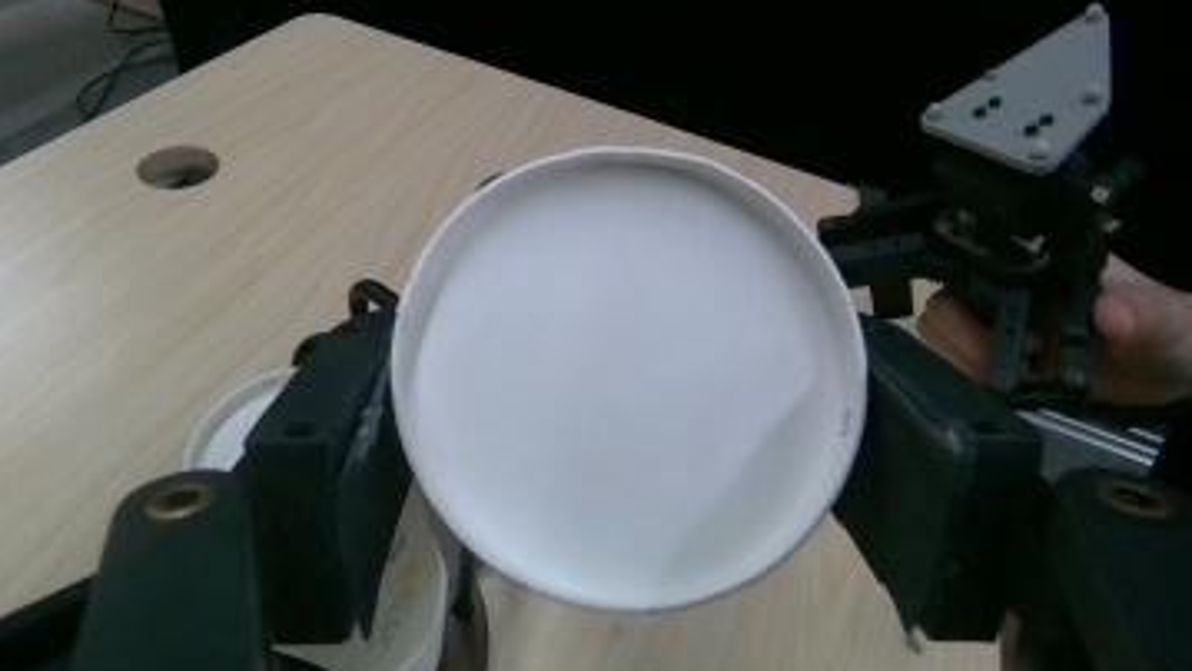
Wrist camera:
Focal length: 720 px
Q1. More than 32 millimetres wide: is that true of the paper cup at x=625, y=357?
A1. yes

